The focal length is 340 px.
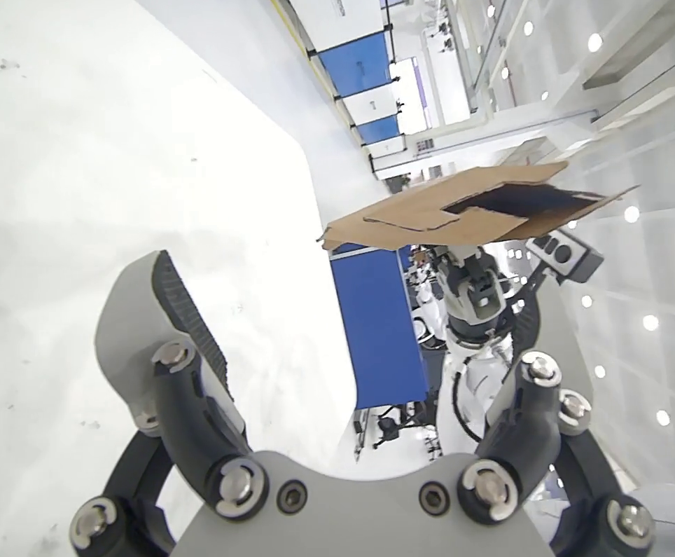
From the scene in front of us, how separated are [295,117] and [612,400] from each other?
721.3 cm

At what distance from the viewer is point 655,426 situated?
4938 millimetres

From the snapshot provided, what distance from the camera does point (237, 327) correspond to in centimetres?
37.6

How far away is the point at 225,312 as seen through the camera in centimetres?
36.2

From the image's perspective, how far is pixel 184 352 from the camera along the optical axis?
0.09 meters

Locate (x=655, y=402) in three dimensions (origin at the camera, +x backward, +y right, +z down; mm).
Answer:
(-4850, 5099, 2016)

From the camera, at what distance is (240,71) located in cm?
218.3

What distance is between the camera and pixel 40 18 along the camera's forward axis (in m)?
0.21

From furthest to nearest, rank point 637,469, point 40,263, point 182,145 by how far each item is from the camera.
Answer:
point 637,469 > point 182,145 > point 40,263

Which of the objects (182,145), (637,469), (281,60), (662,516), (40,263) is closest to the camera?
(40,263)

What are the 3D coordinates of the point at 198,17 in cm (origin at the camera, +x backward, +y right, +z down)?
(-179.1, -77.8, -144.4)

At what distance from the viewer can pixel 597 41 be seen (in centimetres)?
404.3

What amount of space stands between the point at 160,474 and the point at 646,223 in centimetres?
638.2

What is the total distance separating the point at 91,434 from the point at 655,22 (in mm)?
5885

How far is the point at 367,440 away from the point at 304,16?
4576mm

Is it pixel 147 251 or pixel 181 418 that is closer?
pixel 181 418

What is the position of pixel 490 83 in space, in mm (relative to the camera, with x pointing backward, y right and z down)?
(-6345, 3101, -3962)

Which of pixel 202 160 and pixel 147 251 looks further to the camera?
pixel 202 160

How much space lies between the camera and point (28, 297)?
18.5 cm

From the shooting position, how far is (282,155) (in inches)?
24.61

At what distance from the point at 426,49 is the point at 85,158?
7582 millimetres

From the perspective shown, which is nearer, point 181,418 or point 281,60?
point 181,418

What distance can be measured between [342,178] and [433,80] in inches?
140.42
